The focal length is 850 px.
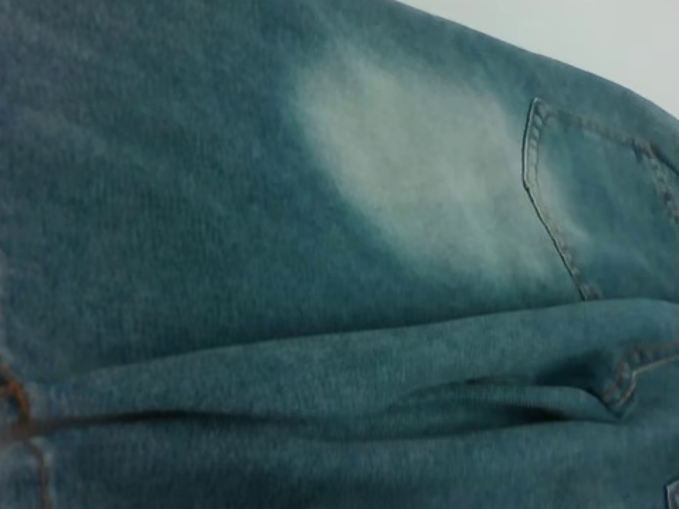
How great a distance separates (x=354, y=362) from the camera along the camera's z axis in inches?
8.74

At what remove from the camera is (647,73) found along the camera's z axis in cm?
54.5

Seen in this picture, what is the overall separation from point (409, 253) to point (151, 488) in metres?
0.140

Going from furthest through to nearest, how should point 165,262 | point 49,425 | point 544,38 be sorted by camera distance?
point 544,38 → point 165,262 → point 49,425

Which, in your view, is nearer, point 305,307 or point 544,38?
point 305,307

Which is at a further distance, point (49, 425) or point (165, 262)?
point (165, 262)

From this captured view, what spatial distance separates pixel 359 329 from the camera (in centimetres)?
26.5

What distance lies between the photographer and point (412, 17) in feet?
1.197

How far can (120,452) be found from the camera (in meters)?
0.179

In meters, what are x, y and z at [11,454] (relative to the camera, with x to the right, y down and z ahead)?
(-0.064, 0.039, 0.169)

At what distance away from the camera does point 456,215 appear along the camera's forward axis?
32.6 cm

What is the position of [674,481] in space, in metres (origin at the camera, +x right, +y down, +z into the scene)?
(0.132, 0.090, 0.340)

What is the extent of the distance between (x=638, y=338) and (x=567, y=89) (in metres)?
0.155

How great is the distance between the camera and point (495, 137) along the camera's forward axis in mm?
369

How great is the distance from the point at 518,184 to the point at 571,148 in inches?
2.40

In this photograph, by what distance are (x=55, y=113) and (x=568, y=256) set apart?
225 mm

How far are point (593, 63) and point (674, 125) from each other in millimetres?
57

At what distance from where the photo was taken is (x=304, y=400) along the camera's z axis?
21.1cm

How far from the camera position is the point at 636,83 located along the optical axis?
52.6 cm

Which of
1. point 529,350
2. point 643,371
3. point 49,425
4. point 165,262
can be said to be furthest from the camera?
point 643,371

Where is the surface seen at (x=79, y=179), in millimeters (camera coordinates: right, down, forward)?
(-67, -19, 221)

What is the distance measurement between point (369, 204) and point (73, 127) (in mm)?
106

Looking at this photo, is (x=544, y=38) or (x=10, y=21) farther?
(x=544, y=38)
